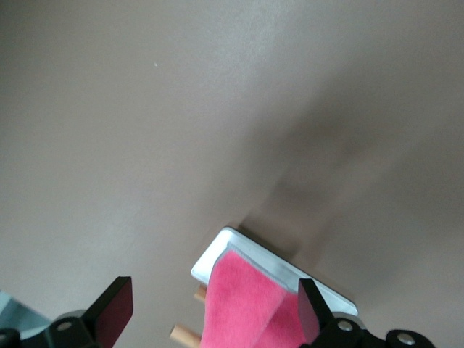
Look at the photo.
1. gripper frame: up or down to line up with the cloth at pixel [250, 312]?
down
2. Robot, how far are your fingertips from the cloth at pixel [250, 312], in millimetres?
155
